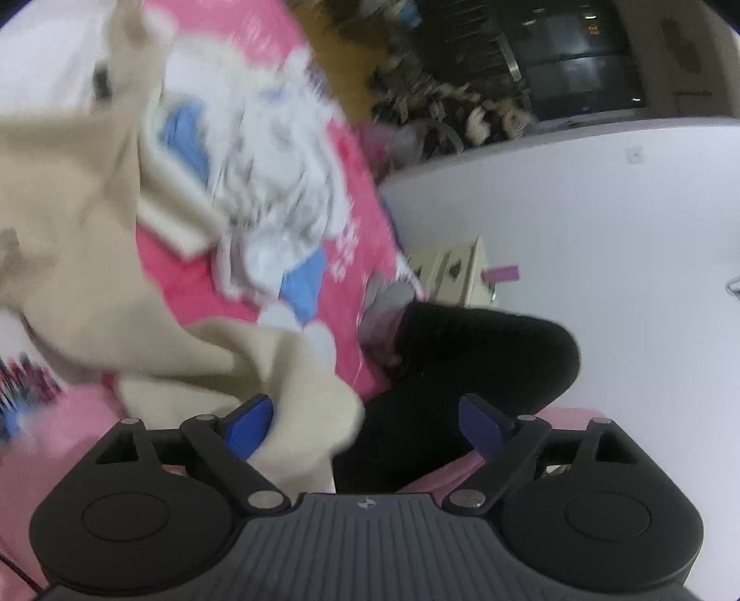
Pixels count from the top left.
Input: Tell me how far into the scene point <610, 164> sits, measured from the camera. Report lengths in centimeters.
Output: Estimated at 118.3 cm.
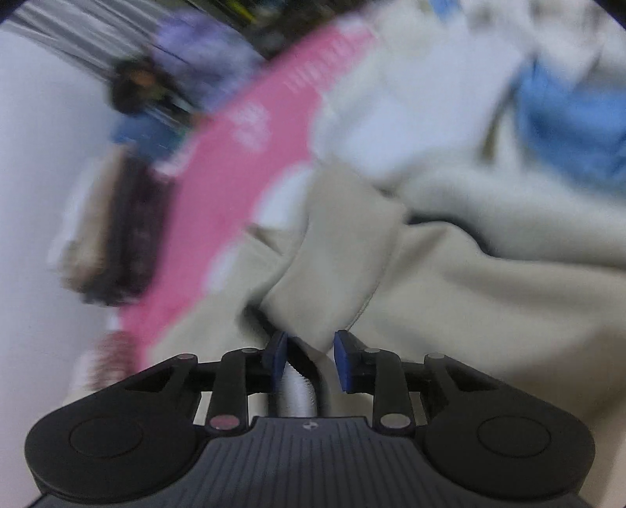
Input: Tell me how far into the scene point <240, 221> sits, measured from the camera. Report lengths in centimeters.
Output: Estimated at 29.0 cm.
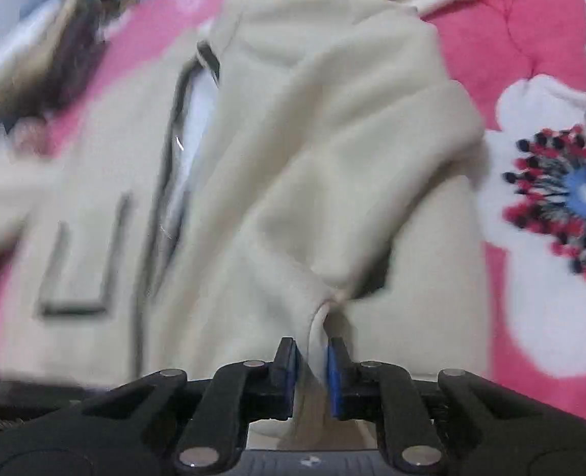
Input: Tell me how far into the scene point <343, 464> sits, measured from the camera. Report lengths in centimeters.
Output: Estimated at 5.4 cm.
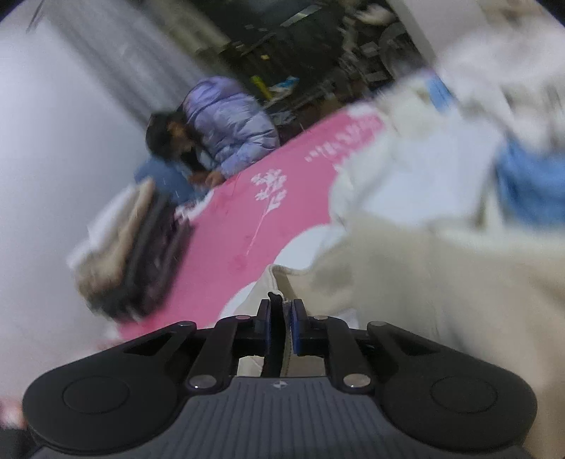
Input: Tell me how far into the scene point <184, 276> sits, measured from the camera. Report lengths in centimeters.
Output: Estimated at 45.1 cm.
